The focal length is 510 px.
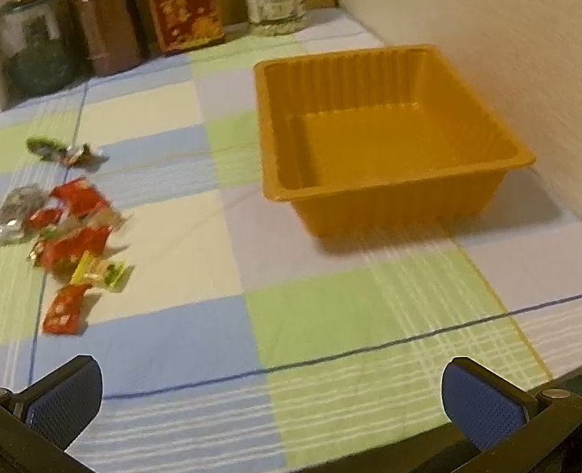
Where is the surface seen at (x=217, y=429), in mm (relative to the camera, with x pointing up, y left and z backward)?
(-118, 44, -303)

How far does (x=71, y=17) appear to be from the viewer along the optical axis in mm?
744

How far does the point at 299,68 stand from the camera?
0.565m

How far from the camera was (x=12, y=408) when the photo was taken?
0.271ft

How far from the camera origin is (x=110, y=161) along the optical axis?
1.864 ft

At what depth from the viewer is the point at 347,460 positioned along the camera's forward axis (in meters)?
0.283

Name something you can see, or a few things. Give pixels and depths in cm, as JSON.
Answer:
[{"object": "snacks", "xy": [68, 243], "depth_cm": 41.6}, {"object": "tray", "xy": [386, 144], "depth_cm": 52.9}]

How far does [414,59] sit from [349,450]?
0.446 meters

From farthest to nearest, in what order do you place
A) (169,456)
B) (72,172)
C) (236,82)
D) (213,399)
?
(236,82), (72,172), (213,399), (169,456)

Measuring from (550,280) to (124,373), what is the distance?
0.318 meters

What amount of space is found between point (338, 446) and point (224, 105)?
18.57 inches

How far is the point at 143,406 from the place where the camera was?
320mm

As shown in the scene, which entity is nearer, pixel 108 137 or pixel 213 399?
pixel 213 399

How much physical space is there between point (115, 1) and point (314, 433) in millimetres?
705

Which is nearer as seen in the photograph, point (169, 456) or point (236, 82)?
point (169, 456)

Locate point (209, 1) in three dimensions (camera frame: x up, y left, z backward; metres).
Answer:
(0.372, 0.126, -0.763)

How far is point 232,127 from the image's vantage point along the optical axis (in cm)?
59.3

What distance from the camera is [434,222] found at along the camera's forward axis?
0.428m
